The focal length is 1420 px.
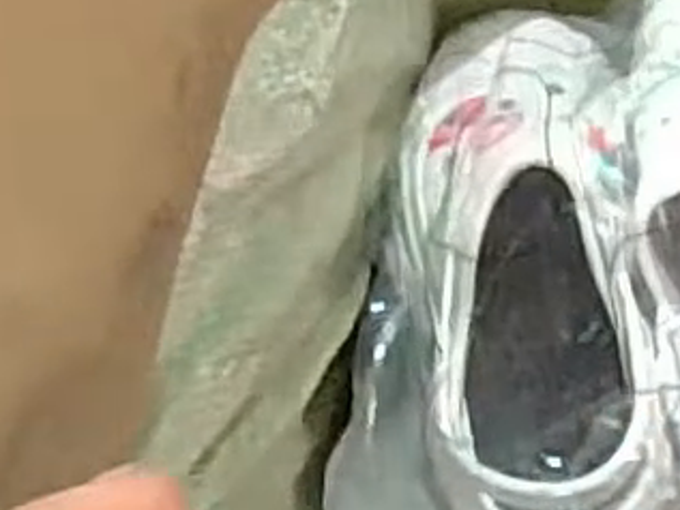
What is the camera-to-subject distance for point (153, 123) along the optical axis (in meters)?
0.604

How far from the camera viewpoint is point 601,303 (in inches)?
20.01

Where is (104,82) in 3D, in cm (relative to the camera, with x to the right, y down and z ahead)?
(-9.9, -7.3, 61.4)

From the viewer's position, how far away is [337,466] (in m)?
0.539

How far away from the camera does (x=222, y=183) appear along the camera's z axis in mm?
465

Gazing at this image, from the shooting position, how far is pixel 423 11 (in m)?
0.595

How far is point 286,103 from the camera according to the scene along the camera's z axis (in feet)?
1.637

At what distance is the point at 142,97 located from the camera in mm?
609

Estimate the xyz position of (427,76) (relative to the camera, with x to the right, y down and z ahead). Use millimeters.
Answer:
(37, -74, 589)

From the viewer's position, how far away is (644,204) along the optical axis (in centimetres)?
50.6

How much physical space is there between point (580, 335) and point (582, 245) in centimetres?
3.3

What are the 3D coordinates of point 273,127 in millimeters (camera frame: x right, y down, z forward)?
(-22, -44, 491)

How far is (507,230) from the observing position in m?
0.516
